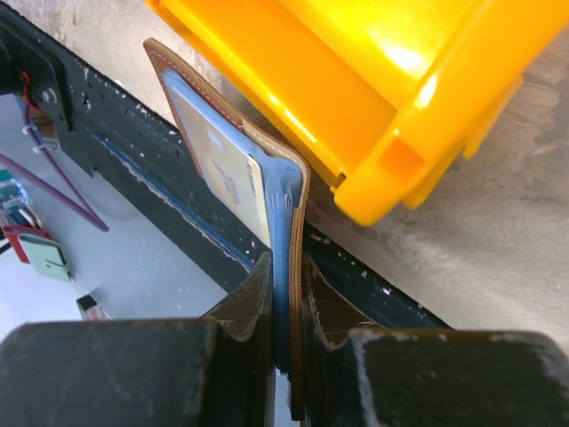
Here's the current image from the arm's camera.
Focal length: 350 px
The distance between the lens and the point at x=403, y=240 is 161 mm.
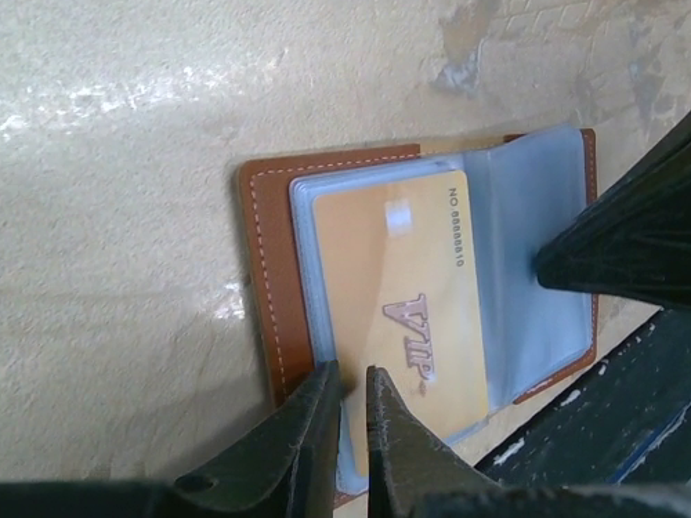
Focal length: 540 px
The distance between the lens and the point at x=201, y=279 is 136 mm.
